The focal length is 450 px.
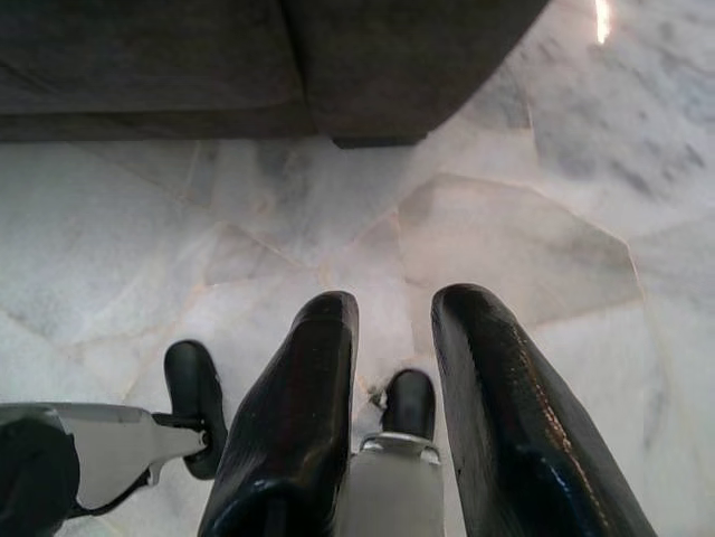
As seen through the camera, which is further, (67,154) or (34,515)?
(67,154)

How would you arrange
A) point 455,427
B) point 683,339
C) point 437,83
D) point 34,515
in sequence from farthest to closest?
point 683,339
point 437,83
point 34,515
point 455,427

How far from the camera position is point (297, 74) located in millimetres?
409

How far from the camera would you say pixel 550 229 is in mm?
680

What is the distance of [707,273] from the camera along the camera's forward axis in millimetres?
673

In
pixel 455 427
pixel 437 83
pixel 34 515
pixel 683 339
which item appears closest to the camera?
pixel 455 427

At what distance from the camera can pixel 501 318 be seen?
0.261 feet

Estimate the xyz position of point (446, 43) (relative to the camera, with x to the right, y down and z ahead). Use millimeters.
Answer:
(75, -186, 379)

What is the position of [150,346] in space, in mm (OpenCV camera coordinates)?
(-305, 122, 663)

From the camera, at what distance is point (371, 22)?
343mm

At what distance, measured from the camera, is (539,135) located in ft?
2.31

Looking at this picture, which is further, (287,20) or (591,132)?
(591,132)

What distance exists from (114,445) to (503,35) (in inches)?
19.15

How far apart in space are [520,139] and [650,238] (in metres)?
0.25

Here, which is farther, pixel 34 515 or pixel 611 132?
pixel 611 132

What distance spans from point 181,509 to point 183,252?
1.200 feet

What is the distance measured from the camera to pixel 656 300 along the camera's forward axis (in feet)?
2.19

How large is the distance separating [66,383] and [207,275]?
0.26m

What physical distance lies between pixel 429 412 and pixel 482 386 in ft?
1.87

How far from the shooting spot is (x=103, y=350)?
66.4 cm

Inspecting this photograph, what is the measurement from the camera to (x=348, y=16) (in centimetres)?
33.5

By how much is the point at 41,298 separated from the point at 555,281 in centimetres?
77.1

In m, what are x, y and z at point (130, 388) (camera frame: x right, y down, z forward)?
(-0.331, 0.183, 0.656)
